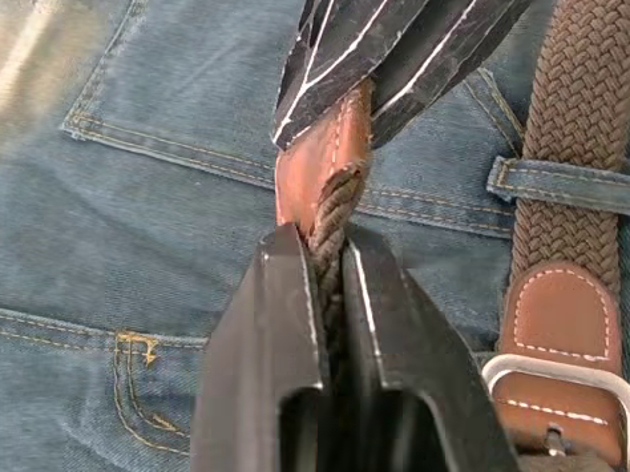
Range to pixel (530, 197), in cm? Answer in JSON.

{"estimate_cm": 19.3}

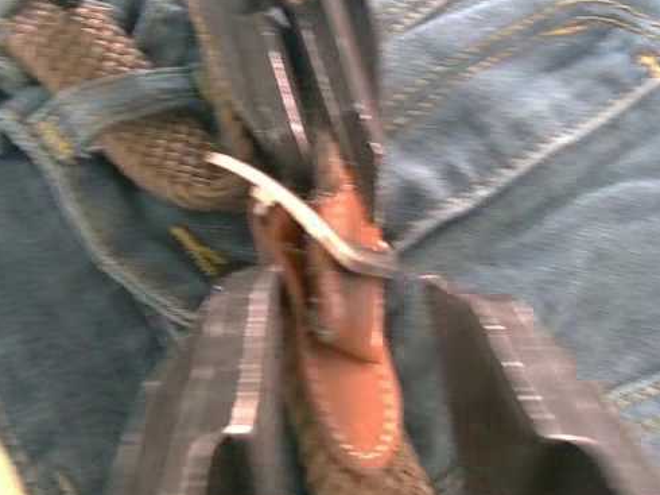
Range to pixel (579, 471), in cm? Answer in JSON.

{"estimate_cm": 5.9}

